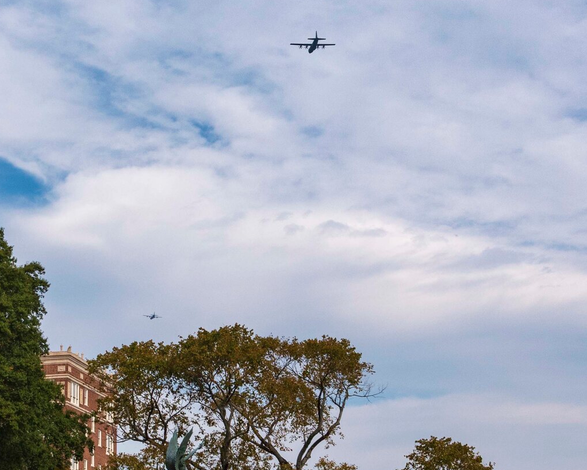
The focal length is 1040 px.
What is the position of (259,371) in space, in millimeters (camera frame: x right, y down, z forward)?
(-1564, 6071, 47196)

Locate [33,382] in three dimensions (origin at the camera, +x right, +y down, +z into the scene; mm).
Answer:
(-11431, 6451, 45759)

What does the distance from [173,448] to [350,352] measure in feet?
41.6

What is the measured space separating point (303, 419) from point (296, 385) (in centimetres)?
207

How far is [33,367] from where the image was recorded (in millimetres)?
45716

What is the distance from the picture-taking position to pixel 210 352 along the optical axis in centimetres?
4679

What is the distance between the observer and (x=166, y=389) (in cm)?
4809

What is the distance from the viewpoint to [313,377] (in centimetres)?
4941

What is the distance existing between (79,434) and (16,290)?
29.5 ft

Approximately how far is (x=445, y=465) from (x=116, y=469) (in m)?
14.7

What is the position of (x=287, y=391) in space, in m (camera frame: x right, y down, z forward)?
(-0.28, 6.89, 46.79)

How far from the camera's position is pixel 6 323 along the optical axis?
44.4m

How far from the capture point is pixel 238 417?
47293mm

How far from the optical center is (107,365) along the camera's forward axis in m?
49.2

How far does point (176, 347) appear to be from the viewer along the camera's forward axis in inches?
1896

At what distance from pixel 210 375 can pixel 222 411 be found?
170 cm

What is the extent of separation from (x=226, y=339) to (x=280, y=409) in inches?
153

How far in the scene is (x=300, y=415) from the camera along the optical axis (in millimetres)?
48172
